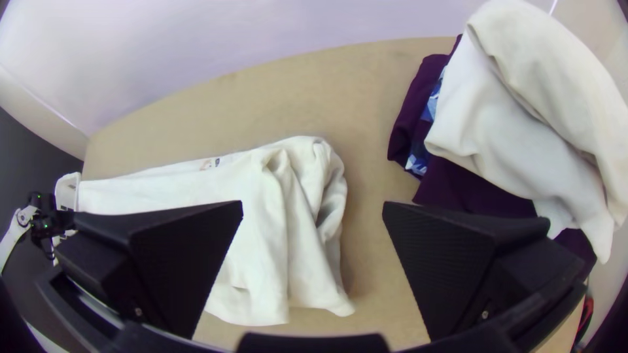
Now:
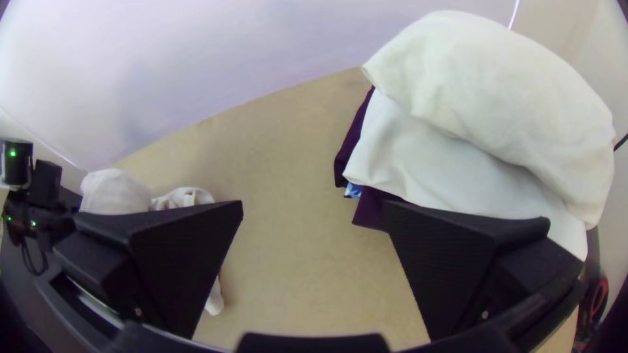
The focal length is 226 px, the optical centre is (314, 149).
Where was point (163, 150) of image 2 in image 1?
[174, 106]
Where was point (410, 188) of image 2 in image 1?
[488, 166]
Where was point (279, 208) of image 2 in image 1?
hidden
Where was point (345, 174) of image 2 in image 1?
[429, 141]
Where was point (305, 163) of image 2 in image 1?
[349, 130]
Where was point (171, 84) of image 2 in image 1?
[190, 36]
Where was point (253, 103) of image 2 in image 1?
[287, 61]
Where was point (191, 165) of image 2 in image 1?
[207, 124]
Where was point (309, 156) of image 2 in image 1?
[354, 123]
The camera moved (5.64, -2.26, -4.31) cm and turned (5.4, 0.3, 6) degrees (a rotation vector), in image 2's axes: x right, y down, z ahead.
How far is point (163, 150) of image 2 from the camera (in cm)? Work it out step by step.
Match in image 1: (174, 106)
Lens distortion: too large to triangulate
Estimated depth ≈ 43.1 cm
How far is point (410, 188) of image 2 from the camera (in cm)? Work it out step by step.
Match in image 1: (488, 166)
Lens distortion: too large to triangulate
Estimated depth ≈ 17.6 cm
